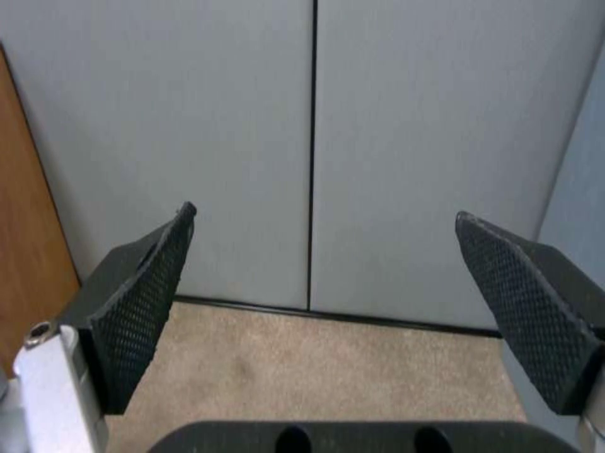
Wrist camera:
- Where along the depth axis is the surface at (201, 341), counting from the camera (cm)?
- 63.7 centimetres
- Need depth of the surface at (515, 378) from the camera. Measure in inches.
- 22.1 inches
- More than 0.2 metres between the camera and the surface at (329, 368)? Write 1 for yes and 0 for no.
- 1
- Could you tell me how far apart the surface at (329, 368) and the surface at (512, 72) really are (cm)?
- 48.6 centimetres
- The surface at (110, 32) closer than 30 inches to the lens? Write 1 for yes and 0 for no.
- 1
